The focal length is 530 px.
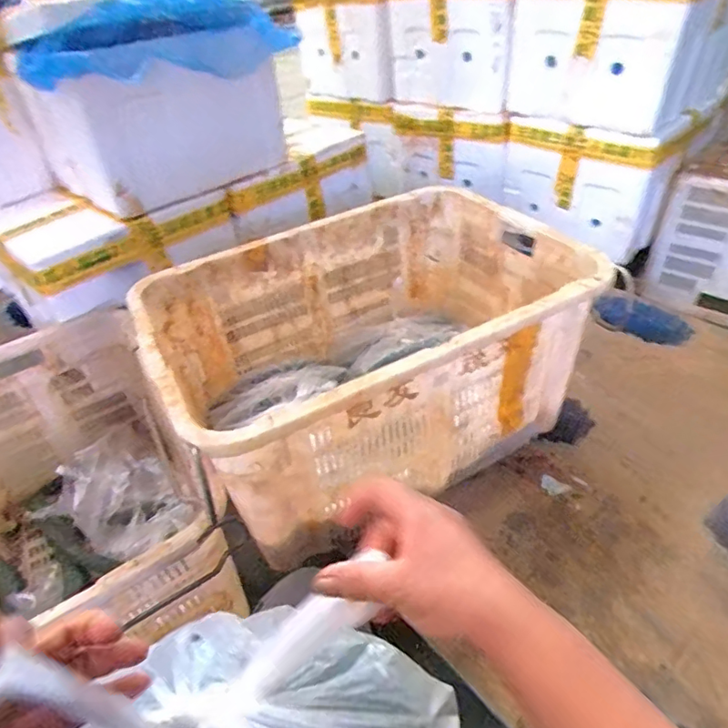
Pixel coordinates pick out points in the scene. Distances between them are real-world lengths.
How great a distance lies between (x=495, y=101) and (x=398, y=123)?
0.44m

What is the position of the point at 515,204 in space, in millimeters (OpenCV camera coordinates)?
(474, -499, 1651)

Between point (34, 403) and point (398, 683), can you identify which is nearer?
point (398, 683)

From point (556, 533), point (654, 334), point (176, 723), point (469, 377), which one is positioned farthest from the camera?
point (654, 334)

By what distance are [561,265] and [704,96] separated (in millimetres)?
951

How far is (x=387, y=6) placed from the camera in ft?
5.09

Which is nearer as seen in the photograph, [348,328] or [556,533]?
[556,533]

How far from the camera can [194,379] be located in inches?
39.07

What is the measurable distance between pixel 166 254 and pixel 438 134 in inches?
36.21

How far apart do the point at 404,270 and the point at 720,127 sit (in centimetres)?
119.0

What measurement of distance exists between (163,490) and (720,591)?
39.16 inches

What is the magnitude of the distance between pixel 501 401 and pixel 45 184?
1313mm

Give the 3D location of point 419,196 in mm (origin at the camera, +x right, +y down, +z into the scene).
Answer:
(111, -340, 1069)

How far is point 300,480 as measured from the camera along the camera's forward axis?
704 mm

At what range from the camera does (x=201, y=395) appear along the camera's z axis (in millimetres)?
1019

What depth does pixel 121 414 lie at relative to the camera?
4.016 ft

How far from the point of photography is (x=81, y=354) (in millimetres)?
1109

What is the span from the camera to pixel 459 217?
3.593 feet

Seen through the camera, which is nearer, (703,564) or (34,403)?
(703,564)

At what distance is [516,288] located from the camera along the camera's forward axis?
1010 mm

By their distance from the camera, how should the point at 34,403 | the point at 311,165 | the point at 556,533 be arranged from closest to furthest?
the point at 556,533
the point at 34,403
the point at 311,165

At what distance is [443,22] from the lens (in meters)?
1.48

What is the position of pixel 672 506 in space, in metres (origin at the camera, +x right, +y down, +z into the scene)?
(0.524, 0.242, 0.899)
